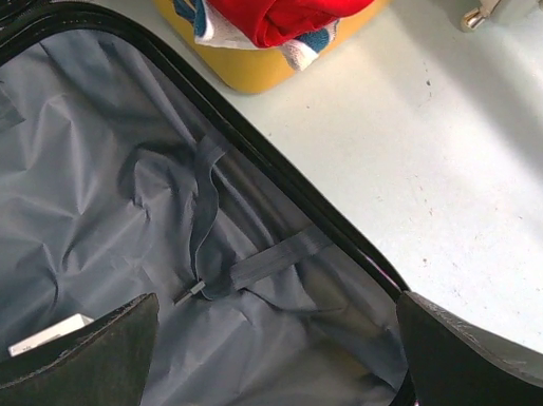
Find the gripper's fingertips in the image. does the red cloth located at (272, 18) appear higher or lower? The red cloth located at (272, 18) is higher in the image.
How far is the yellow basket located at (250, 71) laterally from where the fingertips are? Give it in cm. Probably 3 cm to the left.
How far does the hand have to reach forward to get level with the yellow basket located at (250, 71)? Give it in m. The yellow basket located at (250, 71) is 0.32 m ahead.
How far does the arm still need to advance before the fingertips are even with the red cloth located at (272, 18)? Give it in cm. Roughly 23 cm ahead of the tips.
